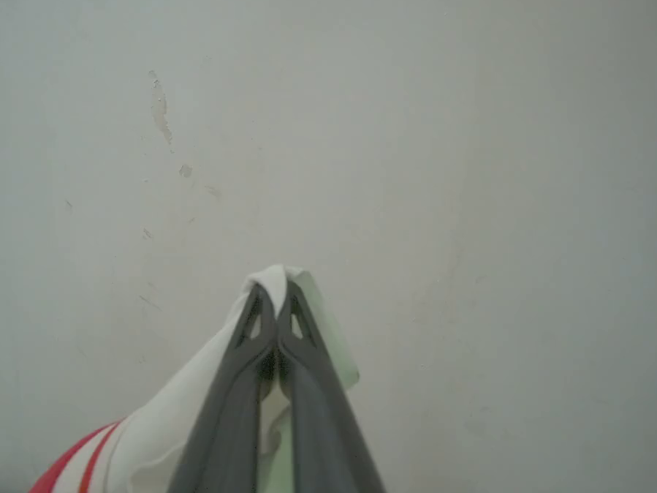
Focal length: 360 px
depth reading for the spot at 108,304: 47.5 cm
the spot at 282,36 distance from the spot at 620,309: 49.3 cm
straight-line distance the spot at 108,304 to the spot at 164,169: 21.1 cm
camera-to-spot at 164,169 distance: 44.7 cm
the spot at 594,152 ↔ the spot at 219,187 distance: 42.3 cm
